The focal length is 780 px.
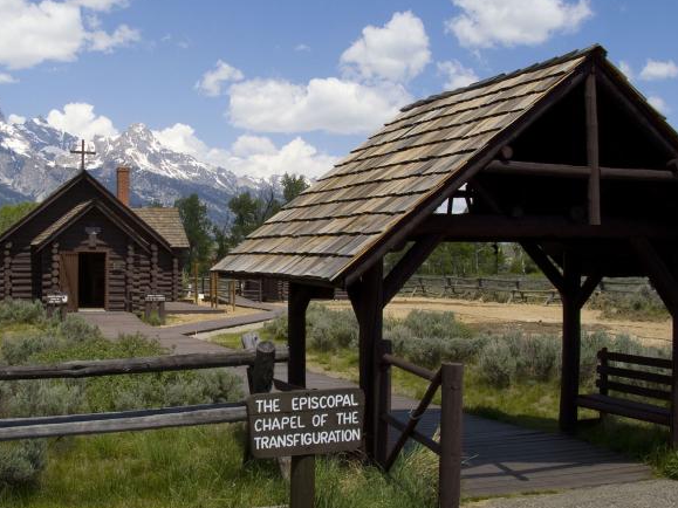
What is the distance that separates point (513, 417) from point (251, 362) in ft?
19.1

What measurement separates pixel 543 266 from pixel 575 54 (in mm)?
3367

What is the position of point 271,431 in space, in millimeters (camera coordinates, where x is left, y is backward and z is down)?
(489, -5560, 1261)

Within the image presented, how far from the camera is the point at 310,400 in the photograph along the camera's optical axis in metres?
5.71

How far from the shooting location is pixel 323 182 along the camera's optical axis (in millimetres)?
9658

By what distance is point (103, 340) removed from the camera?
1679cm

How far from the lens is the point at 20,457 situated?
6.45 metres

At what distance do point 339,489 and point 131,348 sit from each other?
9.16m

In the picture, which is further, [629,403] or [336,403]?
[629,403]

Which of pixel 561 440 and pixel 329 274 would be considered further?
pixel 561 440

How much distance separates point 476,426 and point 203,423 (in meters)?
5.41

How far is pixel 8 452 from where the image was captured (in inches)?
254

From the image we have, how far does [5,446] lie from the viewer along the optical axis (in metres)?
6.49

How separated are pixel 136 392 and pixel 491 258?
243ft

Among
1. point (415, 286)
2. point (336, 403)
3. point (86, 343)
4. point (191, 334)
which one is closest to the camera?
point (336, 403)

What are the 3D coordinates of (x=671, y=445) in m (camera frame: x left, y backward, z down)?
(-3.43, -8.59, 1.98)

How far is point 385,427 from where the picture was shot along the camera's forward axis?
742 centimetres

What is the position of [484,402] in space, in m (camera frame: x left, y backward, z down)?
(-2.25, -12.62, 2.32)

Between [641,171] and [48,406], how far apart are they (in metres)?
6.84

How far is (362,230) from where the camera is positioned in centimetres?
690

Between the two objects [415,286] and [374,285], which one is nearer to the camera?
[374,285]

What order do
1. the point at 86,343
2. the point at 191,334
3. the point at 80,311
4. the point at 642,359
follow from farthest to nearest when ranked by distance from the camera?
the point at 80,311 → the point at 191,334 → the point at 86,343 → the point at 642,359

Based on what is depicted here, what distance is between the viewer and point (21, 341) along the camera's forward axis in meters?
15.2
